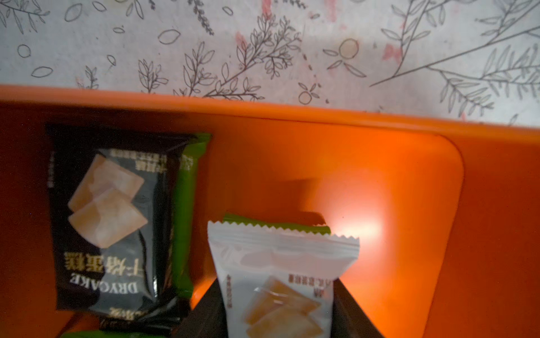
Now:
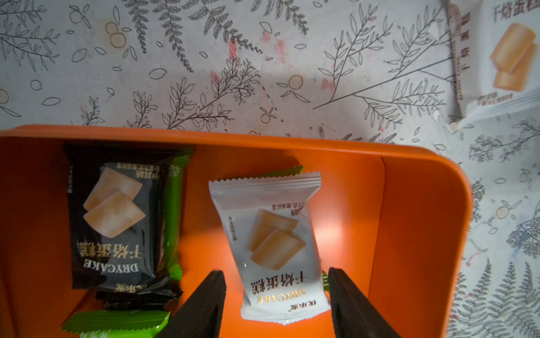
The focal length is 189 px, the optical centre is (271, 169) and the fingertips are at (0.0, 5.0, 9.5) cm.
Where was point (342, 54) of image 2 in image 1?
[416, 10]
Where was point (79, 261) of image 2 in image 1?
[64, 275]
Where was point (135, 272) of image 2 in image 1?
[134, 294]
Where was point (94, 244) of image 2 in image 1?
[82, 254]
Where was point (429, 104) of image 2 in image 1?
[535, 82]
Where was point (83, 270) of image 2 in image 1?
[69, 287]
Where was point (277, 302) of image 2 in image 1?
out of view
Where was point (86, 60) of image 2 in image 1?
[82, 18]
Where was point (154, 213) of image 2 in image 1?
[159, 218]
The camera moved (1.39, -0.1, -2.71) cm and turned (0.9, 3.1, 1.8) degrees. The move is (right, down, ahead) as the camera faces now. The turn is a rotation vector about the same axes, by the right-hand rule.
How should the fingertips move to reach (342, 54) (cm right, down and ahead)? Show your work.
Same point in image 1: (416, 10)
Lens distortion: small
Without the rotation = (416, 10) rotated by (-0.9, -3.1, -1.8) degrees = (394, 17)
Disparity in x = 394 - 342 = 52 px
Pixels from centre = 394 - 271 = 123 px
Depth = (focal length × move right - pixels from centre × move ahead) / disparity = (189 × 1.39 - 123 × (-2.71)) / 52 = (262.71 - (-333.33)) / 52 = 596.04 / 52 = 11.5 cm
Right of the camera ≈ 4.3 cm
Down from the camera ≈ -6.5 cm
From the fingertips = (right, down, depth) - fingertips = (4.3, -6.5, 11.5) - (0.0, 5.0, 9.5) = (4.3, -11.5, 2.0) cm
Between the fingers? no
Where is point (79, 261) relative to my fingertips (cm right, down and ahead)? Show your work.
Same point in image 1: (64, 275)
Lens distortion: small
Without the rotation = (64, 275) rotated by (-0.9, -3.1, -1.8) degrees = (42, 293)
Disparity in x = 42 - 79 = -37 px
Pixels from centre = 42 - 271 = -229 px
Depth = (focal length × move right - pixels from centre × move ahead) / disparity = (189 × 1.39 - (-229) × (-2.71)) / (-37) = (262.71 - 620.59) / (-37) = -357.88 / (-37) = 9.7 cm
Right of the camera ≈ -9.9 cm
Down from the camera ≈ 4.4 cm
From the fingertips = (right, down, depth) - fingertips = (-9.9, 4.4, 9.7) - (0.0, 5.0, 9.5) = (-9.9, -0.6, 0.2) cm
Between the fingers? no
